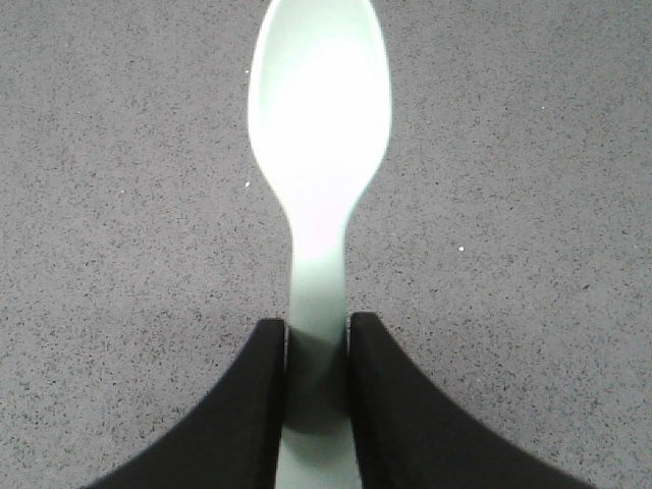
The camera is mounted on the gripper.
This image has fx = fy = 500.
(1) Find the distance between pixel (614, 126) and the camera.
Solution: 50.8 cm.
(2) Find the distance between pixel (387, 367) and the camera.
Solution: 9.1 cm.
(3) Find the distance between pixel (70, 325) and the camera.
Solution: 40.9 cm.
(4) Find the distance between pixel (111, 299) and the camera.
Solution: 42.0 cm.
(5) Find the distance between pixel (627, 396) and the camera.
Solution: 39.0 cm.
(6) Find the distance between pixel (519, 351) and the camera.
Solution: 40.5 cm.
